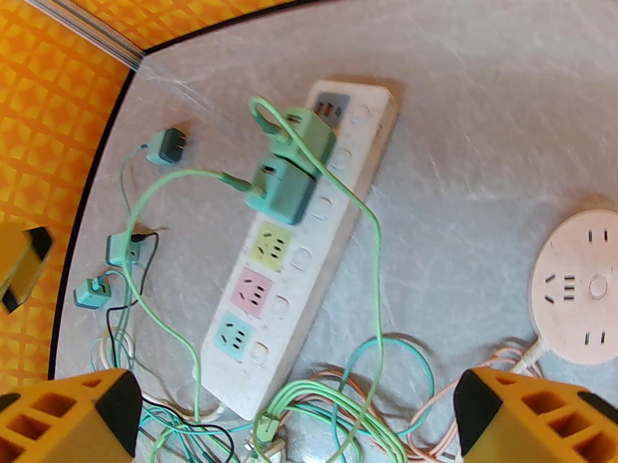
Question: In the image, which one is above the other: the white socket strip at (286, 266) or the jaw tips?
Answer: The white socket strip at (286, 266)

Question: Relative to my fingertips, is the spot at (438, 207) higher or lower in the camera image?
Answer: Higher

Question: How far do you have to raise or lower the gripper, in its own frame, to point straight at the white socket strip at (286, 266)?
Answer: 0.091 m down

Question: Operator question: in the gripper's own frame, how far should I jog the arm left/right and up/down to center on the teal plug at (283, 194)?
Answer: 0.005 m left; 0.032 m down

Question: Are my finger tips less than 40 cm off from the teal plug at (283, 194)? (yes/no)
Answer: Yes

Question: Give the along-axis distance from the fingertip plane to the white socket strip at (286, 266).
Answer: 0.174 m

